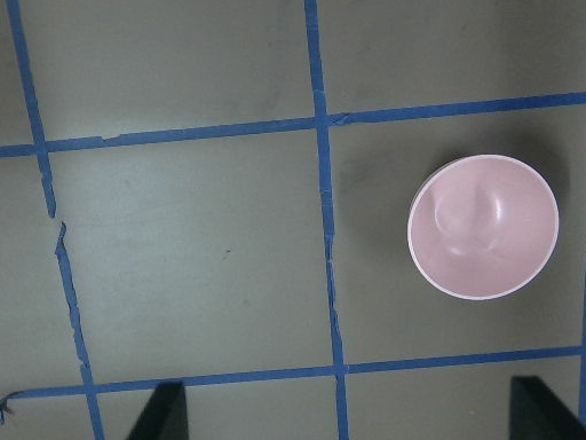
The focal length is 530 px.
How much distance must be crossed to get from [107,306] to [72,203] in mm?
101

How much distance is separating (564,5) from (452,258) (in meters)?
0.227

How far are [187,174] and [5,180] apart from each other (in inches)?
6.29

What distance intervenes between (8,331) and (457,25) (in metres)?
0.489

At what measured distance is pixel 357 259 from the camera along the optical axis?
48.5 centimetres

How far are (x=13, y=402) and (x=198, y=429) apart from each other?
18.4cm

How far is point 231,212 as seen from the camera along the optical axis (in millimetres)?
474

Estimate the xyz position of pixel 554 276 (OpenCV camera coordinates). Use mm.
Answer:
(240, 52, 486)

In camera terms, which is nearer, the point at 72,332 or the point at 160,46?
the point at 160,46

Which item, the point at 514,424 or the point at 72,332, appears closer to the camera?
the point at 514,424

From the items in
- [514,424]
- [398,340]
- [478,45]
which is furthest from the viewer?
[398,340]

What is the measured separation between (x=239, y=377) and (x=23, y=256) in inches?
9.02

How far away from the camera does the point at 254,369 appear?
1.700 ft

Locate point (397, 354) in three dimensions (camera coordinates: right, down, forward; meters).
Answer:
(0.100, 0.128, 0.511)

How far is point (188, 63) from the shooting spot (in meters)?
0.439

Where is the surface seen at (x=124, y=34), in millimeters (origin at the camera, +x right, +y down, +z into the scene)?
(-138, -151, 433)

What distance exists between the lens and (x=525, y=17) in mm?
422

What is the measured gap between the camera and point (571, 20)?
1.382ft

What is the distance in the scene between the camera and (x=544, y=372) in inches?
20.20

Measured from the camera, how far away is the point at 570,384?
0.516m

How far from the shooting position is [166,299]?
1.639 feet

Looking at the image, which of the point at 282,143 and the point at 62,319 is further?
the point at 62,319

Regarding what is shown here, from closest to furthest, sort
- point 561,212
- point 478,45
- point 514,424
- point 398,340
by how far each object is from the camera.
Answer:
1. point 514,424
2. point 478,45
3. point 561,212
4. point 398,340
